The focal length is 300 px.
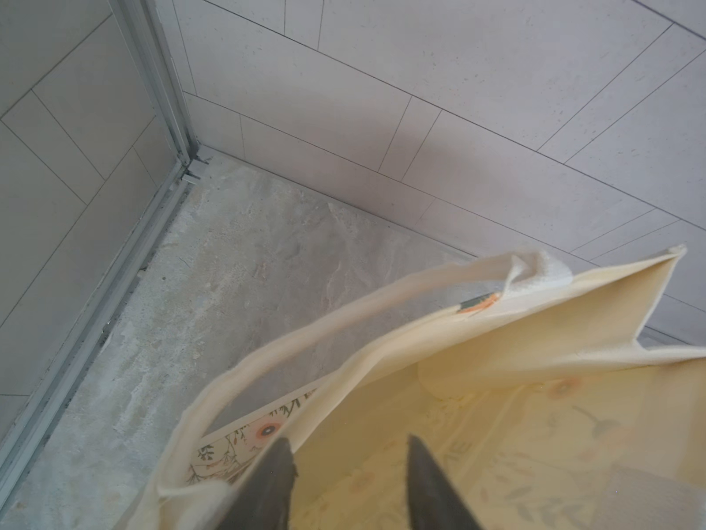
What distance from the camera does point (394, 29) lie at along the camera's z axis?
0.948 ft

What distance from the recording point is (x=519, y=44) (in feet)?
0.891

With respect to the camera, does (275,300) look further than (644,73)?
Yes

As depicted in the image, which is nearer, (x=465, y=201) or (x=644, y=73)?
(x=644, y=73)

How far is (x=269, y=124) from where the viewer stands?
422 mm

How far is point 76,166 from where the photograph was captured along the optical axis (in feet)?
1.059

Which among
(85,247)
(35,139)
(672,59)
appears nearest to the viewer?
(672,59)

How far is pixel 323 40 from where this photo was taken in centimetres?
31.5

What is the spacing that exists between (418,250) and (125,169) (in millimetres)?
428

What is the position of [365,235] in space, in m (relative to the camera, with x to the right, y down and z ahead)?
(0.019, -0.043, 0.478)

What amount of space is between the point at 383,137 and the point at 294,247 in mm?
190

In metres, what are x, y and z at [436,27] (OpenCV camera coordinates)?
(0.077, -0.203, 0.279)

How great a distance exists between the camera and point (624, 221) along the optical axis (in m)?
0.389

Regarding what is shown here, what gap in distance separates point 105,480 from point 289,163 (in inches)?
16.96

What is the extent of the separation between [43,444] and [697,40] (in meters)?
0.690

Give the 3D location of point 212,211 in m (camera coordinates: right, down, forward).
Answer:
(-0.206, -0.072, 0.433)

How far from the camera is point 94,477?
300mm

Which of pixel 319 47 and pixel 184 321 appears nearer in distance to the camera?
pixel 319 47

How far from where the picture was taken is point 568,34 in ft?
0.845

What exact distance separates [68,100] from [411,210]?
0.422 meters

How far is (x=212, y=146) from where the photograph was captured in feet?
1.591

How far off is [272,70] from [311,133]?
0.274ft

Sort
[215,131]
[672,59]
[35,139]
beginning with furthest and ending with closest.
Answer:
[215,131], [35,139], [672,59]
